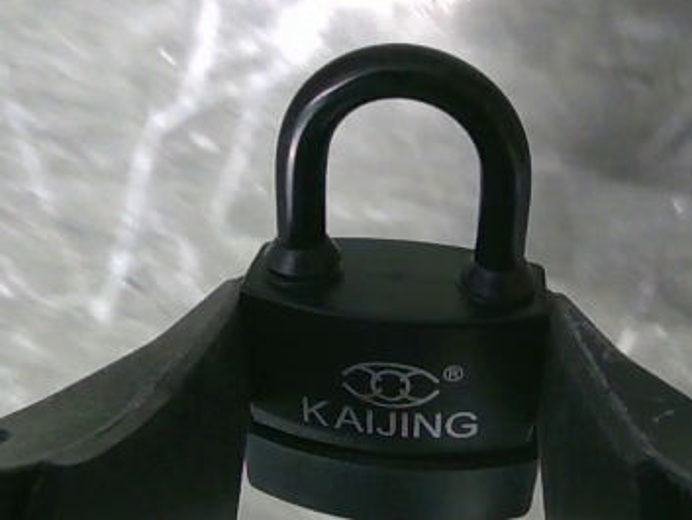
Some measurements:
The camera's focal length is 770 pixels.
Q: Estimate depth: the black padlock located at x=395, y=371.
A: It's about 12.8 cm away.
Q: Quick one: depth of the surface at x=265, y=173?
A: That's 24.9 cm.
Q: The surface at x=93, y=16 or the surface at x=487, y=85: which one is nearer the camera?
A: The surface at x=487, y=85, it seems.
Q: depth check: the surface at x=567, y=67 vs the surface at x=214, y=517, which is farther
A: Farther: the surface at x=567, y=67
